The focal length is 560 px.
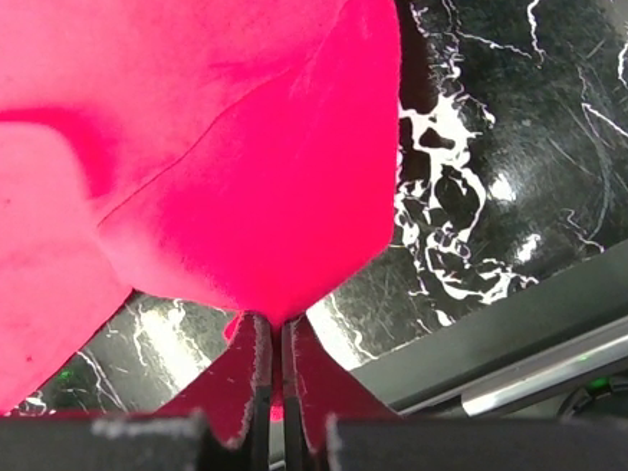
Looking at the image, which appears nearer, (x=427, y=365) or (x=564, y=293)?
(x=564, y=293)

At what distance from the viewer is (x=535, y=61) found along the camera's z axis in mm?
271

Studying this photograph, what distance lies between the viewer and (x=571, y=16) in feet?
0.865

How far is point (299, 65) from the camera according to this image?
0.951 ft

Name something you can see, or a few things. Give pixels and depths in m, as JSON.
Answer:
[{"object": "red cloth", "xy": [107, 69], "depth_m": 0.326}]

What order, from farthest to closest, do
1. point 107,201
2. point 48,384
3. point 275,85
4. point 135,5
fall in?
point 48,384, point 107,201, point 135,5, point 275,85

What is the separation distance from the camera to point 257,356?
0.105 m

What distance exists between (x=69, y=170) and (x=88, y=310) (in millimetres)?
93

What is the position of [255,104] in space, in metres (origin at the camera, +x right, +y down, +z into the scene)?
(-0.031, -0.069, 0.295)

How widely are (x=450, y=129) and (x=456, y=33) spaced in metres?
0.046

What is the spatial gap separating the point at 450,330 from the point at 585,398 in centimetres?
7.3

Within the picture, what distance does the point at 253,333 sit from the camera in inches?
4.66

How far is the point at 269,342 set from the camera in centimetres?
11.5

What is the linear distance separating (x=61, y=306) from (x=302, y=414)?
0.335m

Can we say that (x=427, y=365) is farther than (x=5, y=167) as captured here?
No

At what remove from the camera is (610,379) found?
285 millimetres

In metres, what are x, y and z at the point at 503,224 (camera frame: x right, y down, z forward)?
(0.096, -0.005, 0.290)

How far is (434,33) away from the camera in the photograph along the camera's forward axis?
280 mm
